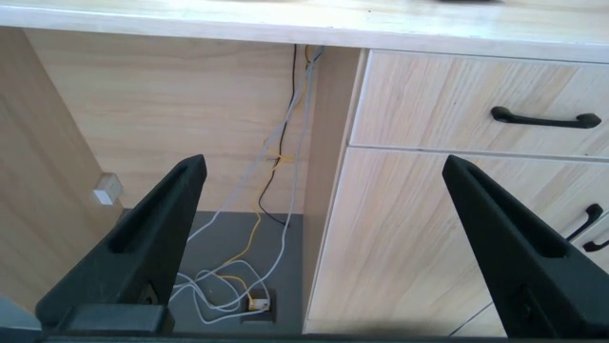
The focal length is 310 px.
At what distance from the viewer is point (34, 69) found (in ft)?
2.710

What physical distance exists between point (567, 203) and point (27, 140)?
1.146m

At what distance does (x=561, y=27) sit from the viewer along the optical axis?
0.288 meters

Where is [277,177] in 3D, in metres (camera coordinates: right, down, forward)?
(-0.106, -0.006, 1.149)

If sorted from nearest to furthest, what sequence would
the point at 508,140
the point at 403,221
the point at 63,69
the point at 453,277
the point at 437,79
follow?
the point at 437,79 → the point at 508,140 → the point at 403,221 → the point at 453,277 → the point at 63,69

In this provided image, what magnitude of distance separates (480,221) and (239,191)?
114.8 centimetres

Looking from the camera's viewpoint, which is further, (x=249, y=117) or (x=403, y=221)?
(x=249, y=117)

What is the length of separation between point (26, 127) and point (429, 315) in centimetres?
112.5

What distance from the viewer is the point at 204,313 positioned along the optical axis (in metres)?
1.046

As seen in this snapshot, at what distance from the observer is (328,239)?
0.516 metres

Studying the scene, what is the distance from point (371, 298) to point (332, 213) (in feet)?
1.144

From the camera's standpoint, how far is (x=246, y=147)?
3.445 feet

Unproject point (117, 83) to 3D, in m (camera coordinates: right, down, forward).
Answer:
(-0.532, -0.271, 0.887)

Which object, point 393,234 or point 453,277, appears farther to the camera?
point 453,277

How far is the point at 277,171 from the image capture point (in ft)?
3.702

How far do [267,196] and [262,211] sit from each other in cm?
10.1

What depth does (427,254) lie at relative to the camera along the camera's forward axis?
55.5 cm

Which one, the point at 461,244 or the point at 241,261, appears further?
the point at 241,261

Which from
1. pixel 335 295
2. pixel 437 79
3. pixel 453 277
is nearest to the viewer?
pixel 437 79

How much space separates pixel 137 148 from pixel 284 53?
608 mm

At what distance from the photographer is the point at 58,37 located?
0.800 m

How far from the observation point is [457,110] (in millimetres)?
322

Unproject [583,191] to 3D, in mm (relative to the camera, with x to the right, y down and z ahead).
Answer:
(369, 14, 428)
